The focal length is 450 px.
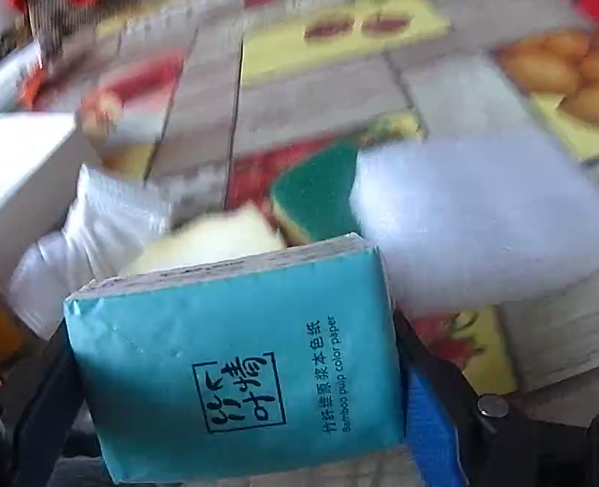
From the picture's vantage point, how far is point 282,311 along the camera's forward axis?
90 mm

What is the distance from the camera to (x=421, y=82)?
24.0cm

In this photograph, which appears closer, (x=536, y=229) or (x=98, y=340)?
(x=98, y=340)

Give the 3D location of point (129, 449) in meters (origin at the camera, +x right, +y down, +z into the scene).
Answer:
(-0.037, 0.048, 0.090)

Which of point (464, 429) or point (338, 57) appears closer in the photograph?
point (464, 429)

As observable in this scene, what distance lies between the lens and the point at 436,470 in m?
0.076

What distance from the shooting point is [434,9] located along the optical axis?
0.300 metres

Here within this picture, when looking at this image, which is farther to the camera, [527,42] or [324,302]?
[527,42]

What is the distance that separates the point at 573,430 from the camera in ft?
0.243

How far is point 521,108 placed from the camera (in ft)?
0.658

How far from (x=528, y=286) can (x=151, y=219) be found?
0.504 ft

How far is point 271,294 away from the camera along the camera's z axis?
0.294 ft

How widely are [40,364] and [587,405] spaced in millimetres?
148

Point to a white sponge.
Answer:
(482, 213)

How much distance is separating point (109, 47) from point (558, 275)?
506 millimetres

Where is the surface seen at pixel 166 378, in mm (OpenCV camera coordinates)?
(-27, 29, 89)

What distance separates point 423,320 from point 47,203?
215mm

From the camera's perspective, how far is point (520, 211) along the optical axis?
0.160 m

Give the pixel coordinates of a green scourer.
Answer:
[314, 184]

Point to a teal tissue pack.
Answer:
[241,359]
